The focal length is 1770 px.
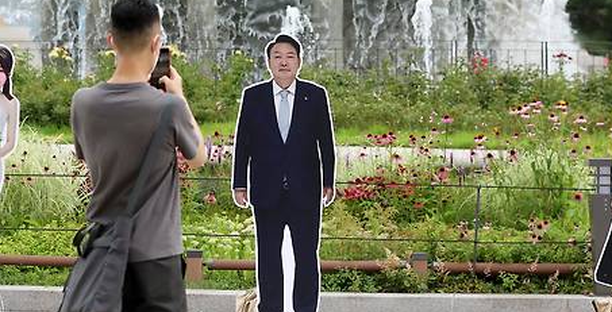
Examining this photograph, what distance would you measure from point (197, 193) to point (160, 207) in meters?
7.86

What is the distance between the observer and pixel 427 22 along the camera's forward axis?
95.4ft

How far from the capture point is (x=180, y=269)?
6384 millimetres

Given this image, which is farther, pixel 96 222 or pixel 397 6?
pixel 397 6

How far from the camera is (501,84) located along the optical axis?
72.6 ft

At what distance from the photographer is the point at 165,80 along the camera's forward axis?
6.77 meters

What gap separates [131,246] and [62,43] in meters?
24.8

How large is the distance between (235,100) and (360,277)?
32.8 ft

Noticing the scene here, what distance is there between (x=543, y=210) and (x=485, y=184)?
0.59m

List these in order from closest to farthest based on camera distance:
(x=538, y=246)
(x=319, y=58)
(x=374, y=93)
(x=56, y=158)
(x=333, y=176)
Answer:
1. (x=333, y=176)
2. (x=538, y=246)
3. (x=56, y=158)
4. (x=374, y=93)
5. (x=319, y=58)

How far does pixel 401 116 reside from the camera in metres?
19.7

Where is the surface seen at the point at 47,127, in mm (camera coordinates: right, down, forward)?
(-2993, -329, 20555)

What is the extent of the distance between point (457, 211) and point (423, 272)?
1975mm

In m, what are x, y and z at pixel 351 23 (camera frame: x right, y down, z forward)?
(0.76, -2.18, 29.27)

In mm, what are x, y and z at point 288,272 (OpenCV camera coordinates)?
(-100, 664, 10133)

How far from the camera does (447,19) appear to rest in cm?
2955

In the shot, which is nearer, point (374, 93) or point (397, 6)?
point (374, 93)

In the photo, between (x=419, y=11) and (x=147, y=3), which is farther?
(x=419, y=11)

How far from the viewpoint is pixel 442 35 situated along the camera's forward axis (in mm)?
29580

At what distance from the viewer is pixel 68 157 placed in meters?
14.3

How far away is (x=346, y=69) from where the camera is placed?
24.2m

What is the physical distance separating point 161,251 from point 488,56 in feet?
76.6

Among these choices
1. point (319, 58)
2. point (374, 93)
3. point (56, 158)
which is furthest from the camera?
point (319, 58)
